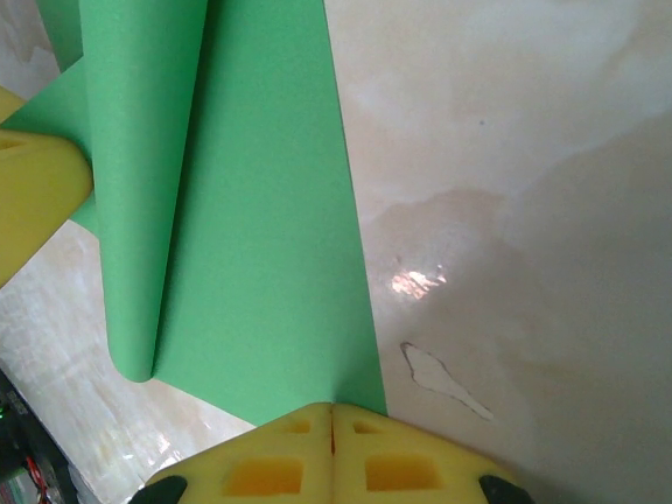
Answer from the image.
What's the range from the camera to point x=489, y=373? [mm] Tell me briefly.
From the viewpoint of this photo, point x=489, y=373 is 66 mm away.
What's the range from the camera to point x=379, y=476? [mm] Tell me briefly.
From the viewpoint of this photo, point x=379, y=476 is 72 mm away.
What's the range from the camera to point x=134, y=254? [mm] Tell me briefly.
From the viewpoint of this photo, point x=134, y=254 is 102 mm away.
